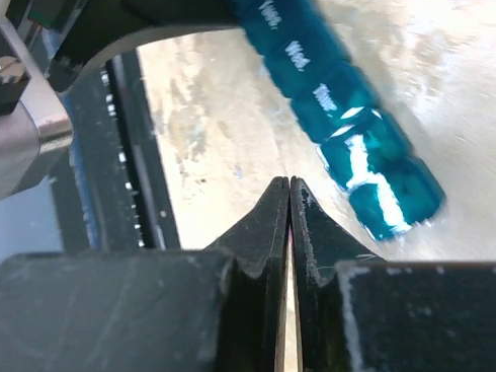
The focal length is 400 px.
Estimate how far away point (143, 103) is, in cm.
31.0
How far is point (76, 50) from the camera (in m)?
0.152
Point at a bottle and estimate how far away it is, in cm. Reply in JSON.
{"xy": [390, 184], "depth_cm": 18.9}
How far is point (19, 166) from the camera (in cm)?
9.9
